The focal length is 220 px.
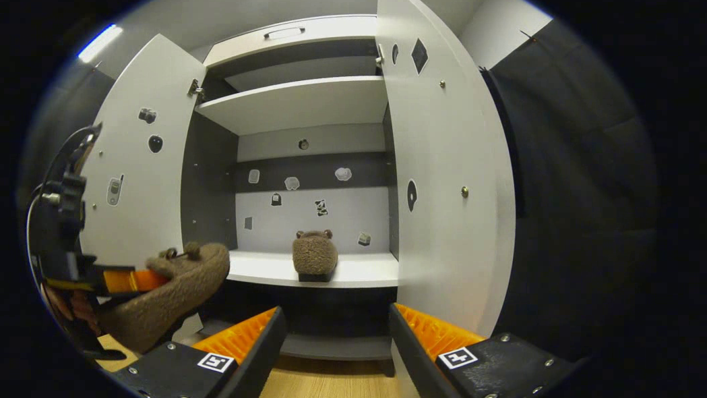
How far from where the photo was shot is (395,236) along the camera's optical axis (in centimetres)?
55.6

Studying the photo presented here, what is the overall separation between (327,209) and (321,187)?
0.08 m

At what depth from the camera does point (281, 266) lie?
44.8 cm

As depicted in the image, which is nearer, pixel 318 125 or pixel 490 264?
pixel 490 264

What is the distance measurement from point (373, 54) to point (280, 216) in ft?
2.07

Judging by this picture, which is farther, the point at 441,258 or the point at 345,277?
the point at 345,277

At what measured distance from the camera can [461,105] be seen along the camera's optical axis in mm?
131

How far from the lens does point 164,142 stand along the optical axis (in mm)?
299

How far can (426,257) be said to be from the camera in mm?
223

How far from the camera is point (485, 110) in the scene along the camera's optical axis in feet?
0.35

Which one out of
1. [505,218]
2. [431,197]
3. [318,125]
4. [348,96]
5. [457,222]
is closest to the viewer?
[505,218]

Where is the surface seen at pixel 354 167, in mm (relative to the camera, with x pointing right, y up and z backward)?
(5, 112, -671)

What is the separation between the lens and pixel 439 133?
18.0cm

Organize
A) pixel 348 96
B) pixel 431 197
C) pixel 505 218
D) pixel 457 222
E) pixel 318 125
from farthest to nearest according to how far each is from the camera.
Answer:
pixel 318 125 > pixel 348 96 > pixel 431 197 > pixel 457 222 > pixel 505 218

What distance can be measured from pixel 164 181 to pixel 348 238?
1.773ft

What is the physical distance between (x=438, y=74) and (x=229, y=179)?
0.66 meters

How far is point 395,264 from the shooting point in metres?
0.47

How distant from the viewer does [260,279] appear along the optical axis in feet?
1.18

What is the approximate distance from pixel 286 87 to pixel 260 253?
1.712ft

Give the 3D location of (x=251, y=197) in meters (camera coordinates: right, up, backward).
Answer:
(-0.337, 0.006, -0.658)

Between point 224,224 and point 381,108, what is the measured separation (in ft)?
2.01

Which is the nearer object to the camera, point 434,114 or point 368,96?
point 434,114

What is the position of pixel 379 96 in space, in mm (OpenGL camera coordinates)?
(71, 300, -498)
